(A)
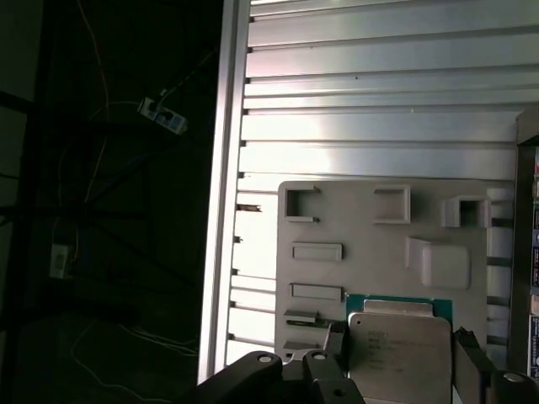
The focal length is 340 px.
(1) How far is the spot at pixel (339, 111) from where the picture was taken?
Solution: Relative to the camera, the spot at pixel (339, 111) sits at a depth of 36.5 cm.
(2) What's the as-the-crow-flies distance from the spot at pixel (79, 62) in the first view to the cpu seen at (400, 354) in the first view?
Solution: The distance from the spot at pixel (79, 62) in the first view to the cpu seen at (400, 354) in the first view is 167.3 cm.
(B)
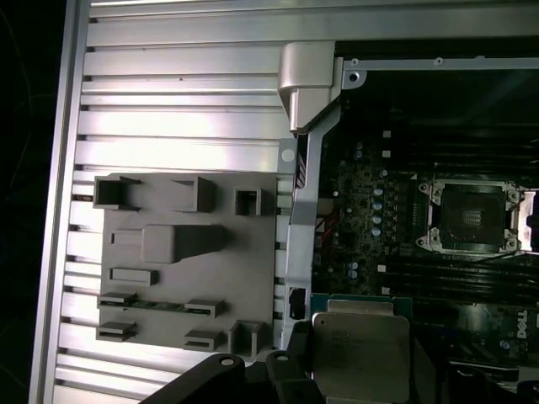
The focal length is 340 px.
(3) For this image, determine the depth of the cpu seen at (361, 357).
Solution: The distance from the camera to the cpu seen at (361, 357) comes out to 12.2 cm.
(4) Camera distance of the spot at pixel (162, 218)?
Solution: The z-distance from the camera to the spot at pixel (162, 218) is 37.8 cm.
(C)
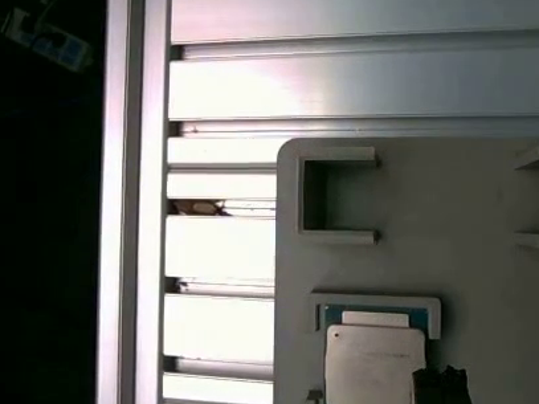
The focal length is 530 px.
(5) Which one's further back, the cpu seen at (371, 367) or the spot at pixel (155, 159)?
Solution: Out of the cpu seen at (371, 367) and the spot at pixel (155, 159), the one further from the camera is the spot at pixel (155, 159).
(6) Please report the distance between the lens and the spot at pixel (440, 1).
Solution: The z-distance from the camera to the spot at pixel (440, 1) is 23.3 cm.
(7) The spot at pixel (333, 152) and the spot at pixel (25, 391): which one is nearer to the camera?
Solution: Comparing the spot at pixel (333, 152) and the spot at pixel (25, 391), the smaller distance from the camera belongs to the spot at pixel (333, 152).
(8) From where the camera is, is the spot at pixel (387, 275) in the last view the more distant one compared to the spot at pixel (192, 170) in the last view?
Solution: No
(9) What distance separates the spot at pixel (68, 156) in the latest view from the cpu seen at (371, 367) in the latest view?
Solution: The direct distance between the spot at pixel (68, 156) in the latest view and the cpu seen at (371, 367) in the latest view works out to 107.7 cm.
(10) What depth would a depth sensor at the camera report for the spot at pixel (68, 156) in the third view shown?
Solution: The scene depth at the spot at pixel (68, 156) in the third view shown is 116.6 cm.
